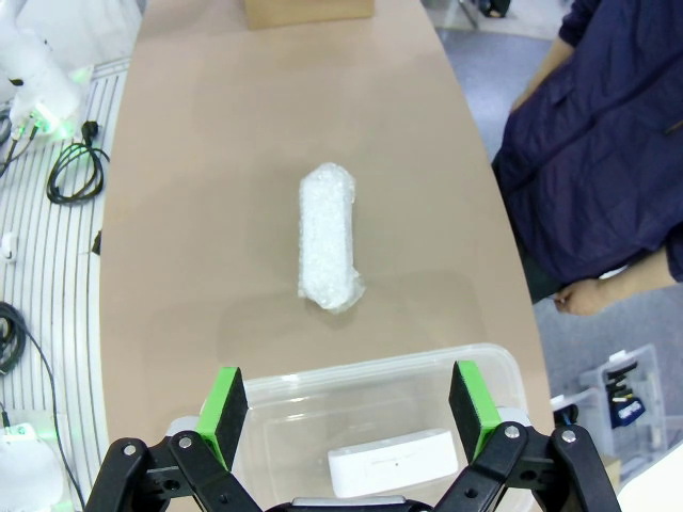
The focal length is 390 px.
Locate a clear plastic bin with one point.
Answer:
(375, 367)

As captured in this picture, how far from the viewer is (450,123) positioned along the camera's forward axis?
582mm

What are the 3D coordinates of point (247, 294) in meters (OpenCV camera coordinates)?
(-0.120, 0.040, 0.486)

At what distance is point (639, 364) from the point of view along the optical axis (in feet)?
4.25

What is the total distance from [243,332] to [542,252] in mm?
525

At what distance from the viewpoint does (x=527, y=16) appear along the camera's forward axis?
2.05 metres

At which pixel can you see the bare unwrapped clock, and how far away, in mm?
(391, 461), 362 mm

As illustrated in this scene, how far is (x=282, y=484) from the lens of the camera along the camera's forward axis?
0.42 meters

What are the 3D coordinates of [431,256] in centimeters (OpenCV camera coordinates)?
(12.1, -1.0, 51.2)

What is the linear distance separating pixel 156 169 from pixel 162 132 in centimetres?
6.9

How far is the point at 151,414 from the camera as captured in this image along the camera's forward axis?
0.43 metres

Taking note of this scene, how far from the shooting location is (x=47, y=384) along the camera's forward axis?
0.55 metres

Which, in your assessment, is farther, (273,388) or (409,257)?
(409,257)

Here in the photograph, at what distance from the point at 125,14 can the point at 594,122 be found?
2.01m

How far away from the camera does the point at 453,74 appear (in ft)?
2.03

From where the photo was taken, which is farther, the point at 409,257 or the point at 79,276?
the point at 79,276

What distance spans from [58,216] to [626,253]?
1.05m

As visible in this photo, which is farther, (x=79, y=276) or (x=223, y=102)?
(x=79, y=276)

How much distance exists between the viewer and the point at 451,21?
193.4 cm
